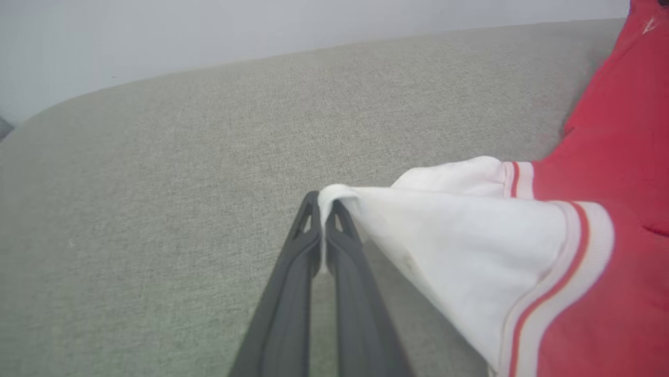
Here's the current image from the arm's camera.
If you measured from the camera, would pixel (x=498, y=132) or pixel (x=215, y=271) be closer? pixel (x=215, y=271)
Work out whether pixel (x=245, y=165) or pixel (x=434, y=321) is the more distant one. pixel (x=245, y=165)
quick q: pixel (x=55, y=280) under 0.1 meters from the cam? nope
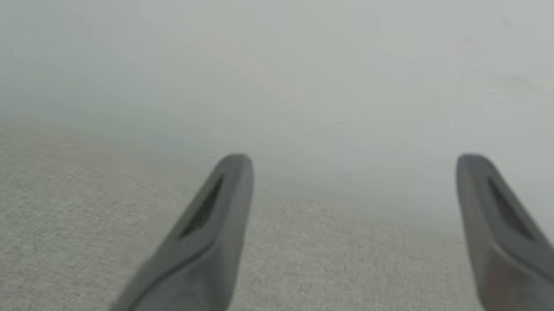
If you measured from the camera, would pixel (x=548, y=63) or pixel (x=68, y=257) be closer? pixel (x=68, y=257)
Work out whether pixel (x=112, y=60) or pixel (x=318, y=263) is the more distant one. pixel (x=112, y=60)
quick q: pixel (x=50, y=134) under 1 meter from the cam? yep
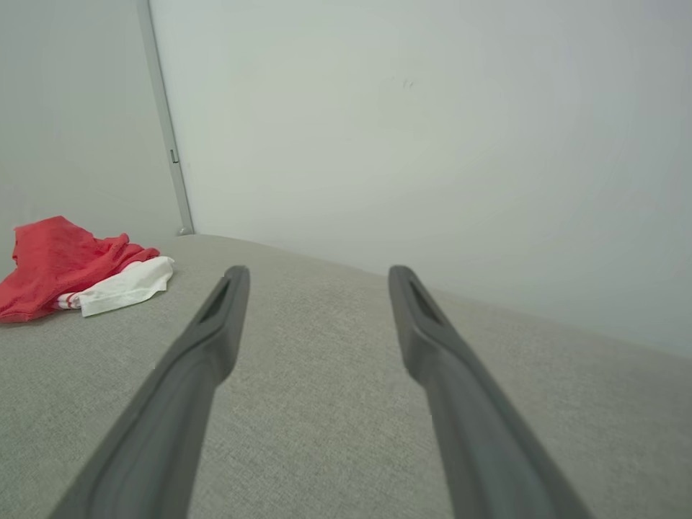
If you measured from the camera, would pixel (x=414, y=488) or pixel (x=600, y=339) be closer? pixel (x=414, y=488)
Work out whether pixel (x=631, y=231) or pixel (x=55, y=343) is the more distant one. pixel (x=631, y=231)
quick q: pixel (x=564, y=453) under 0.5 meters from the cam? yep
